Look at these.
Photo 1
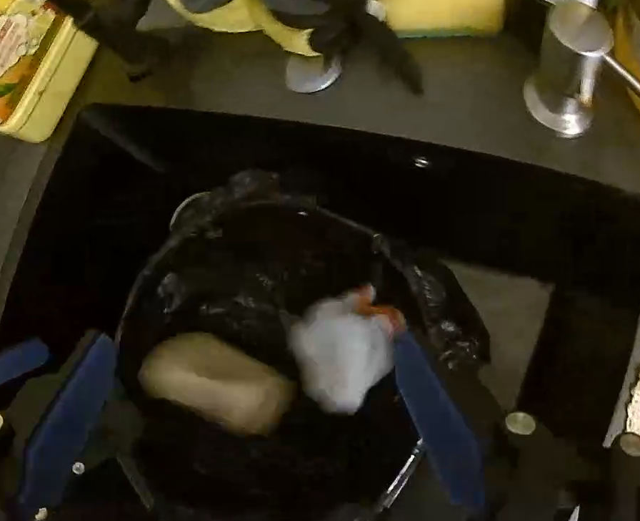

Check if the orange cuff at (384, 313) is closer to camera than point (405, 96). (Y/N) N
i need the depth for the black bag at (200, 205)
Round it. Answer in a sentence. Looking through the camera, the black bag at (200, 205) is about 12 in away.
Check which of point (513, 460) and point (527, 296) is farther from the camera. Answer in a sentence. In this photo, of point (513, 460) and point (527, 296), the more distant one is point (527, 296).
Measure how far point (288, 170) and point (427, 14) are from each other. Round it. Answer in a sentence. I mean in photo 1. As the crow flies, point (288, 170) to point (427, 14) is 6 in.
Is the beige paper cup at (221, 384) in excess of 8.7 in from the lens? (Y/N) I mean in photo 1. Y
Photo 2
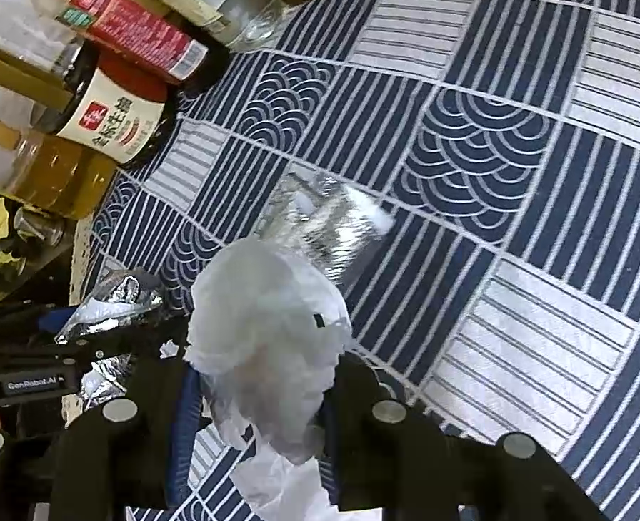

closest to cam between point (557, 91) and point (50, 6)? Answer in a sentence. Checking point (557, 91) against point (50, 6), the one with less depth is point (557, 91).
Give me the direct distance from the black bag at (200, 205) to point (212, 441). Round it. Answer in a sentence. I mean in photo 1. The actual distance between the black bag at (200, 205) and point (212, 441) is close to 7 in.
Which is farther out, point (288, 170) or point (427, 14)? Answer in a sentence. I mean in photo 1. From the camera's viewpoint, the farther of point (288, 170) and point (427, 14) is point (288, 170).
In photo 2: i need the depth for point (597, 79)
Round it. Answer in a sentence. The estimated depth of point (597, 79) from the camera is 7 in.
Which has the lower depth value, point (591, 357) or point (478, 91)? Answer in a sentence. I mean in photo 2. Of point (591, 357) and point (478, 91), the camera is closer to point (591, 357).
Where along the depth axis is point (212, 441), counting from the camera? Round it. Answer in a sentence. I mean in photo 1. The range from the camera to point (212, 441) is 12 in.
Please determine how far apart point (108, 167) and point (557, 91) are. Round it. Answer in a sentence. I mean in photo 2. Going straight from point (108, 167) to point (557, 91) covers 17 in.
